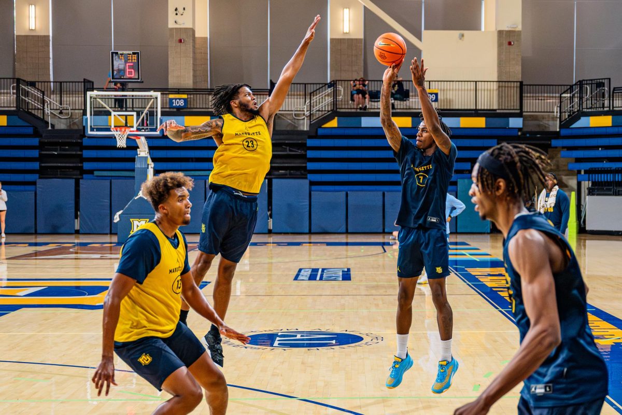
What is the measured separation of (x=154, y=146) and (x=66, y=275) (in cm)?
978

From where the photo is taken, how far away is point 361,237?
60.7 feet

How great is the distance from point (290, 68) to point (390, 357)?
2607 mm

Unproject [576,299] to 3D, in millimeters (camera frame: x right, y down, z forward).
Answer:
(867, 300, 2057)

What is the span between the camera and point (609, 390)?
171 inches

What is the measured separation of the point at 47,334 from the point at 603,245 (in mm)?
13483

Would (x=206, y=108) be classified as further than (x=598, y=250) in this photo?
Yes

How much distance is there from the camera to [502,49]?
21016 millimetres

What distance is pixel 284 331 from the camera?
253 inches

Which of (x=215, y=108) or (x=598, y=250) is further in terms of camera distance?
(x=598, y=250)

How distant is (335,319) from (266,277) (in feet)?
11.2

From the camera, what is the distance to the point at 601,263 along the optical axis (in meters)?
11.9

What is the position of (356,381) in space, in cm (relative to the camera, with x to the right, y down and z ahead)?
(34, 131, 476)

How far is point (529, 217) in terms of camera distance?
2.07 meters

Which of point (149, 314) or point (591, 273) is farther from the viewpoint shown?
point (591, 273)

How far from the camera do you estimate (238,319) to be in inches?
277

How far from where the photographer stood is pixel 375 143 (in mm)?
19812

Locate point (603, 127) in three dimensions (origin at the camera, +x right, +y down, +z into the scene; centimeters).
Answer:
(884, -241, 1908)

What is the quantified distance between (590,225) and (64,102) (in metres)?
17.6

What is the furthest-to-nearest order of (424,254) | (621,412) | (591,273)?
(591,273), (424,254), (621,412)

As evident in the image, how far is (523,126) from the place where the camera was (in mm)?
20812

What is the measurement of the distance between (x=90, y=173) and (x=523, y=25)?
15.4 meters

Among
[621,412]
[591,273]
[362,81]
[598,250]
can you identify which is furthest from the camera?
[362,81]
